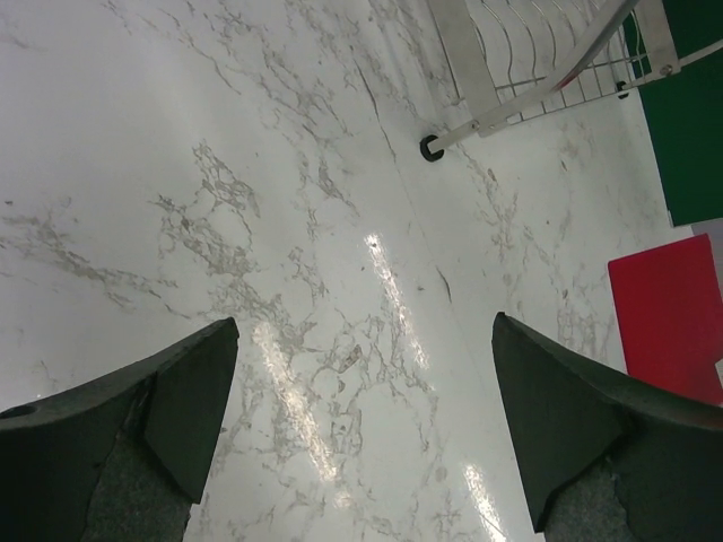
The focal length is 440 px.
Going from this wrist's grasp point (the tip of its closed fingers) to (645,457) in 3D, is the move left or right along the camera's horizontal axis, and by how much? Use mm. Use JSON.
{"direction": "right", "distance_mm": 44}

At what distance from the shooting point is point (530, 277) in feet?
1.524

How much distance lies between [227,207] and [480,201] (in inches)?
9.71

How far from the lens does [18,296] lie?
235mm

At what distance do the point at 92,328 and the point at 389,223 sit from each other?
0.225m

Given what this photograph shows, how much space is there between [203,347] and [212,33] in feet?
0.898

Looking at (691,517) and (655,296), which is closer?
(691,517)

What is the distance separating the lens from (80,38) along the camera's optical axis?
0.863 feet

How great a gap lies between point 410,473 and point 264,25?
36.8cm

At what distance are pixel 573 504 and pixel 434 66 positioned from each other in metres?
0.410

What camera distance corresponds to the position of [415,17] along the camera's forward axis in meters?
0.411

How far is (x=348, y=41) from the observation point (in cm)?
36.8

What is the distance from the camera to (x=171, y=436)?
9.9cm

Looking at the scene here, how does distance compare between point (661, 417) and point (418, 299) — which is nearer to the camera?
point (661, 417)

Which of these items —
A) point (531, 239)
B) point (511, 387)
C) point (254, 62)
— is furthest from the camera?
point (531, 239)

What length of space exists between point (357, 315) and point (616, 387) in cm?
26.8

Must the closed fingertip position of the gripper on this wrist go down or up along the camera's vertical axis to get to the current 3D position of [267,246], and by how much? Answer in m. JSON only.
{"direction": "up", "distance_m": 0.037}

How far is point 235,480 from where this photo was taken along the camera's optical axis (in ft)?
0.939

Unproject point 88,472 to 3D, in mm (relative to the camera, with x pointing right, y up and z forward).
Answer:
(-45, -32, 71)

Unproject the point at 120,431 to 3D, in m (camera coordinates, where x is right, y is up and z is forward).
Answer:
(-0.045, -0.029, 0.079)

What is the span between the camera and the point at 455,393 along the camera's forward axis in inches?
15.52

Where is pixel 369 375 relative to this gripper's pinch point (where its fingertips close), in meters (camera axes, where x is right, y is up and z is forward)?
(0.003, -0.062, 0.199)

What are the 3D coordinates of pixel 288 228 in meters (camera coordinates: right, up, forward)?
(-0.058, 0.032, 0.323)

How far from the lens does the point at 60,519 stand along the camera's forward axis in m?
0.068

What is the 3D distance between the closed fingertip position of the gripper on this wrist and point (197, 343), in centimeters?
5.5

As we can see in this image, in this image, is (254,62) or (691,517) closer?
(691,517)

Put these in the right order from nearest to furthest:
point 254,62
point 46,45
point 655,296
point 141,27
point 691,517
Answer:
point 691,517 < point 46,45 < point 141,27 < point 254,62 < point 655,296
